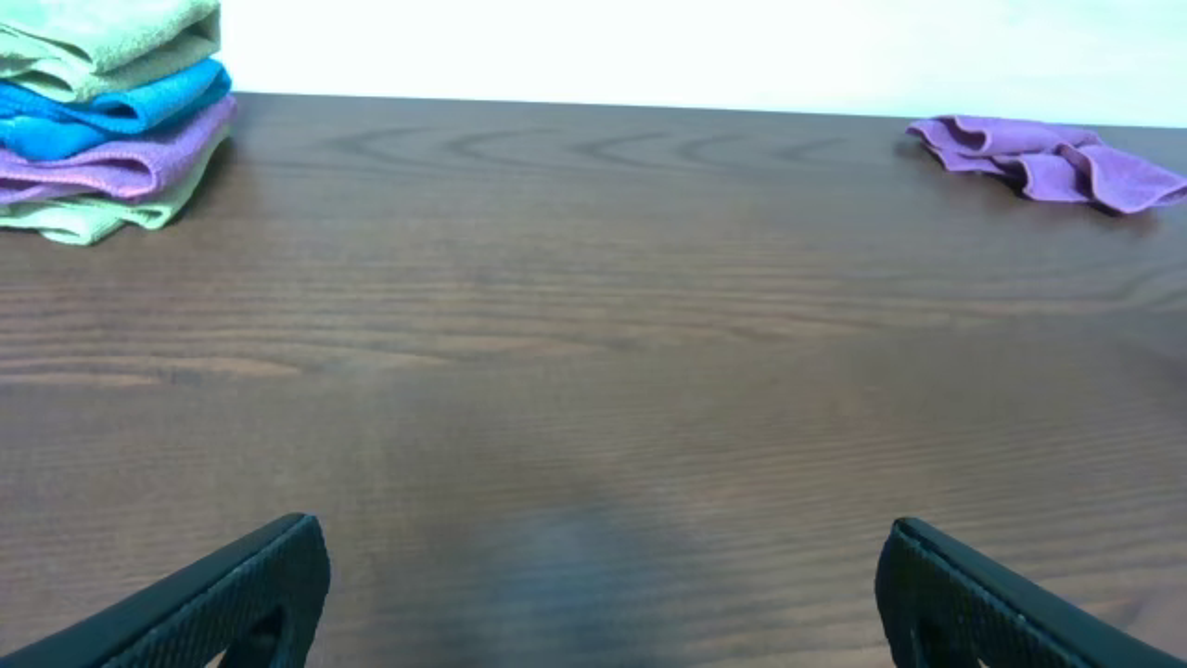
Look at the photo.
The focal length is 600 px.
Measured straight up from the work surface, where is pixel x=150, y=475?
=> 0.000 m
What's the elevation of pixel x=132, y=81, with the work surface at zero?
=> 0.081 m
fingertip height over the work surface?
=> 0.145 m
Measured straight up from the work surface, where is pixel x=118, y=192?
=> 0.032 m
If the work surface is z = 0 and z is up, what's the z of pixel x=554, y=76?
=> 0.022 m
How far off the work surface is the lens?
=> 0.233 m
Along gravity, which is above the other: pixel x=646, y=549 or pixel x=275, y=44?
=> pixel x=275, y=44
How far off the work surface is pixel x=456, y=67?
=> 0.026 m
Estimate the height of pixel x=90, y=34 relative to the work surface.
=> 0.110 m
